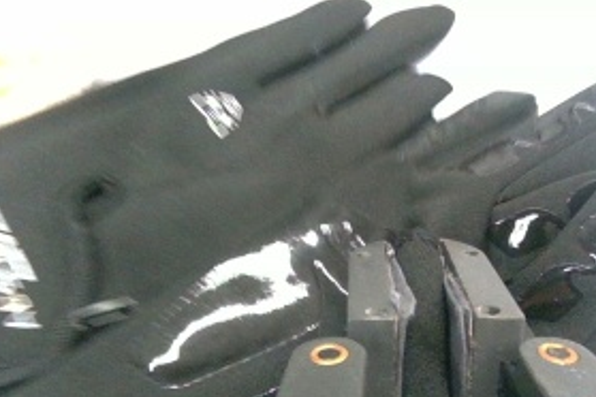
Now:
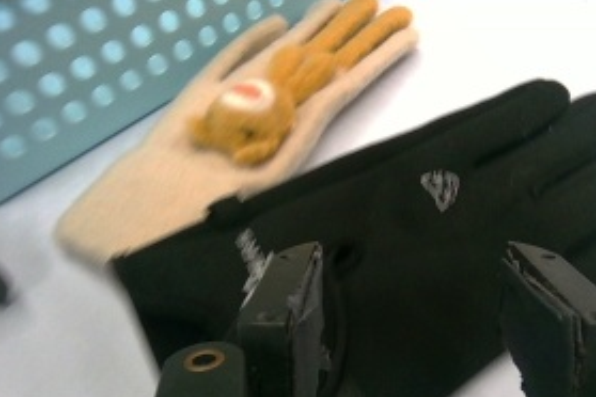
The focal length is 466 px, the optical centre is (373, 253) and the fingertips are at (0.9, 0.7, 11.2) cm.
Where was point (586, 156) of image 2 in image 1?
[384, 71]
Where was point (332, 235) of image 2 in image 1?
[83, 171]
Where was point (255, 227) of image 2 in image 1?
out of view
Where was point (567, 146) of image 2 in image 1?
[364, 61]
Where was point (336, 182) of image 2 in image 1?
[93, 113]
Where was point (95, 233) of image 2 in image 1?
out of view
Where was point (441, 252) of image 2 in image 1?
[212, 179]
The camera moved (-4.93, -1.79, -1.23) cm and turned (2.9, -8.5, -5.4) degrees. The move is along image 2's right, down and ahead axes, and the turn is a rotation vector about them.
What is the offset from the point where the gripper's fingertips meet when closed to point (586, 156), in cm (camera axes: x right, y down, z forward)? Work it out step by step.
Same point in image 1: (384, 71)
Lens distortion: small
Corrected for the turn = (384, 71) rotated by (-2.9, 8.5, 5.4) degrees = (469, 100)
Shift in x = 469 - 586 = -117 px
Pixels from centre = 469 - 373 = 96 px
Depth = (focal length · move right - pixels from centre · move ahead) / shift = (466 · (-4.93) - 96 · (-1.23)) / (-117) = (-2297.38 - (-118.08)) / (-117) = -2179.3 / (-117) = 18.6 cm
Right of the camera = (x - centre x) · depth / focal length = (586 - 373) · 18.6 / 466 = 8.5 cm
Down from the camera = (y - centre y) · depth / focal length = (156 - 253) · 18.6 / 466 = -3.9 cm
From the fingertips = (right, down, depth) - fingertips = (8.5, -3.9, 18.6) - (0.9, 0.7, 11.2) = (7.6, -4.6, 7.4) cm
Between the fingers? no
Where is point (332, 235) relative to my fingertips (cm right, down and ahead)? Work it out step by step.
Same point in image 1: (83, 171)
Lens distortion: small
Corrected for the turn = (83, 171) rotated by (-2.9, 8.5, 5.4) degrees = (180, 179)
Shift in x = 180 - 332 = -152 px
Pixels from centre = 180 - 373 = -193 px
Depth = (focal length · move right - pixels from centre · move ahead) / shift = (466 · (-4.93) - (-193) · (-1.23)) / (-152) = (-2297.38 - 237.39) / (-152) = -2534.77 / (-152) = 16.7 cm
Right of the camera = (x - centre x) · depth / focal length = (332 - 373) · 16.7 / 466 = -1.5 cm
Down from the camera = (y - centre y) · depth / focal length = (235 - 253) · 16.7 / 466 = -0.6 cm
From the fingertips = (right, down, depth) - fingertips = (-1.5, -0.6, 16.7) - (0.9, 0.7, 11.2) = (-2.4, -1.3, 5.5) cm
Between the fingers? no
